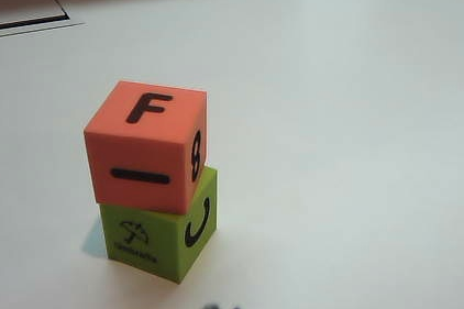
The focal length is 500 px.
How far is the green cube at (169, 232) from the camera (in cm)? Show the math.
Actual size ≈ 6.9 cm
Endpoints: (108, 255), (215, 216)
Size in the image = √((215 − 108)² + (255 − 216)²) = 114 px
Distance from the camera = focal length × actual size / size in the image = 500 × 6.9 / 114 = 30.3 cm
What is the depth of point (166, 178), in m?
0.261
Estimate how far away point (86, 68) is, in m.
0.493
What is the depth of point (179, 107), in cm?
27.2
